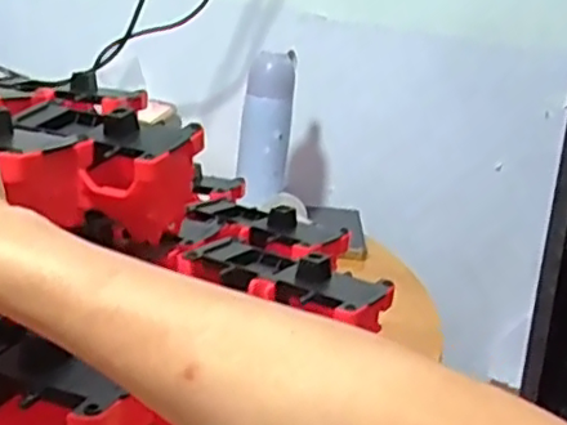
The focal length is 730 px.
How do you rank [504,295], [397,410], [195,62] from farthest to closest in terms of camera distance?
[195,62], [504,295], [397,410]

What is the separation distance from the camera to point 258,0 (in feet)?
3.646

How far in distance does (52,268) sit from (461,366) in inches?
36.84

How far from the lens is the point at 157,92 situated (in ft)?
3.893

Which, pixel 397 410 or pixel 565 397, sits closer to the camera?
pixel 397 410

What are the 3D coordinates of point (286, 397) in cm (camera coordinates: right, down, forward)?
(0.1, 6.0, 23.6)

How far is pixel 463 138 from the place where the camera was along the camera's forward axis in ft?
3.387

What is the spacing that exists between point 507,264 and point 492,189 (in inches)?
4.16

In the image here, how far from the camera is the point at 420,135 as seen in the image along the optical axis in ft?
3.480

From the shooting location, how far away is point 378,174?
3.687ft

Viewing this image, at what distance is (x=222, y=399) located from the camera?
0.245 meters

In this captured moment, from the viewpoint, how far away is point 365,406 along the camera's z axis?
22.8cm

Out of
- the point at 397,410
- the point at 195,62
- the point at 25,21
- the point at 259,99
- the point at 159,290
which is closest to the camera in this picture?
the point at 397,410

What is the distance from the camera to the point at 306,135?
1.097m

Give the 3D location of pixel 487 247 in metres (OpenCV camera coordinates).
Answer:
(0.289, 0.050, 1.036)

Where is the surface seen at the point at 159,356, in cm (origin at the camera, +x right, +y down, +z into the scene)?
(-4.3, 5.0, 25.4)

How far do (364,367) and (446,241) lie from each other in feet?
2.895

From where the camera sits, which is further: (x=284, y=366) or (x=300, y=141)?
(x=300, y=141)

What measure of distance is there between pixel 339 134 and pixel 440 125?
0.168m

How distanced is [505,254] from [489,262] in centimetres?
3.2

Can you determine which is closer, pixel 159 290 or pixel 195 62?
pixel 159 290

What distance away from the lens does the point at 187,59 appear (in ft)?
3.836

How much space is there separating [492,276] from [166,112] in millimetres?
556
